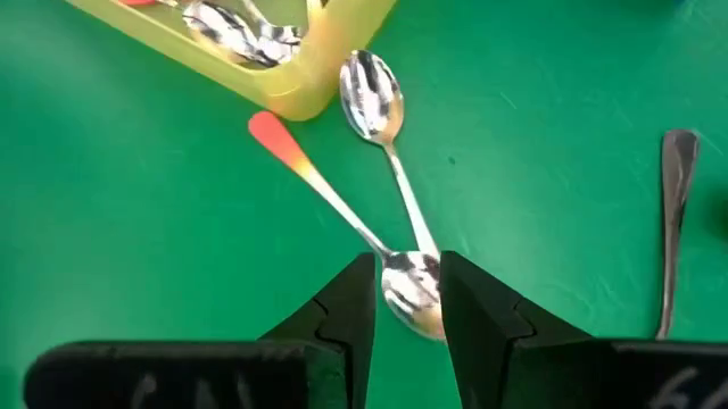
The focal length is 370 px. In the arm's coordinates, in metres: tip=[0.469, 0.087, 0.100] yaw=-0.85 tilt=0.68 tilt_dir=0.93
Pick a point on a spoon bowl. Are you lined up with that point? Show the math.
Spoon bowl: at (412, 289)
Spot straight below the gripper: (414, 289)
Gap right in the image ≈ -0.001 m
Gap up in the image ≈ 0.001 m
Image right, in the arm's axes = (cos(yaw), sin(yaw)) = (cos(-0.85), sin(-0.85)) = (0.660, -0.751)
Image up, in the arm's axes = (-sin(yaw), cos(yaw)) = (0.751, 0.660)
Move = gap right × image right + gap up × image up = -0.001 × (0.660, -0.751) + 0.001 × (0.751, 0.660) = (0.000, 0.001) m
Goal = tip + move = (0.469, 0.087) + (0.000, 0.001) = (0.469, 0.088) m
Length of the move = √(0.000² + 0.001²) = 0.001 m
Lined up (within 0.02 m)? 0.001 < 0.02, so yes
